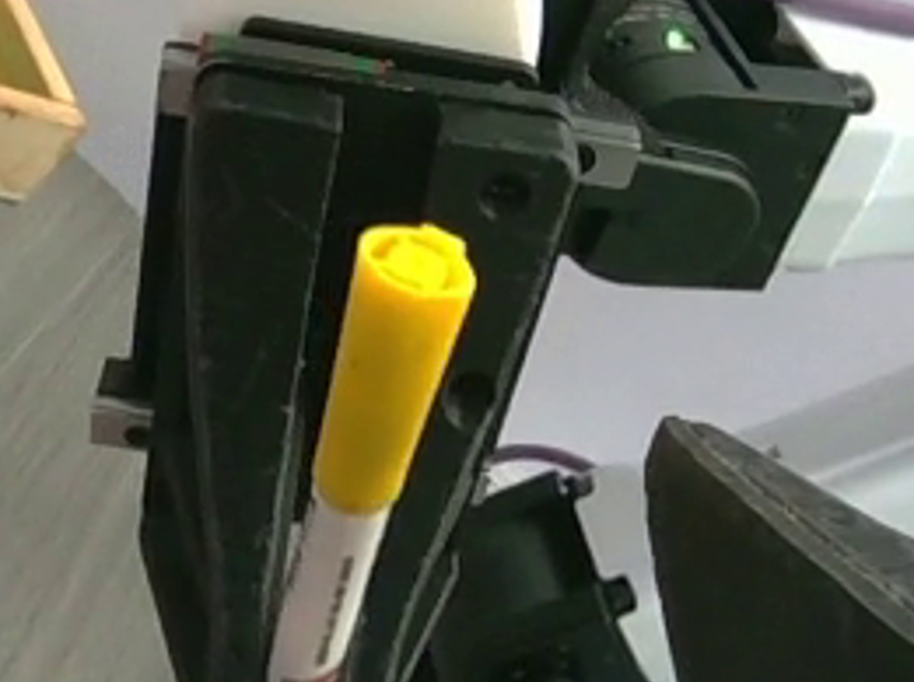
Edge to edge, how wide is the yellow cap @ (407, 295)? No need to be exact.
1 cm
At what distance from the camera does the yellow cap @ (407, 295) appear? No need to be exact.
14 cm
